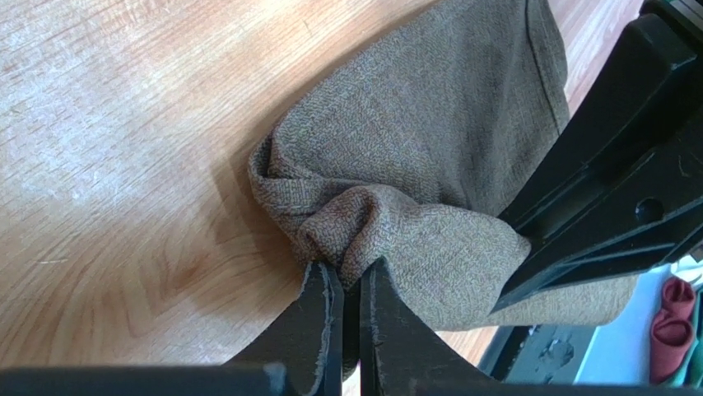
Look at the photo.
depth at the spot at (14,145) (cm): 10
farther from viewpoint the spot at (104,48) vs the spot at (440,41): spot at (440,41)
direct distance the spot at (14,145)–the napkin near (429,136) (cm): 13
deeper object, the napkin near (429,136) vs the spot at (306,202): napkin near (429,136)
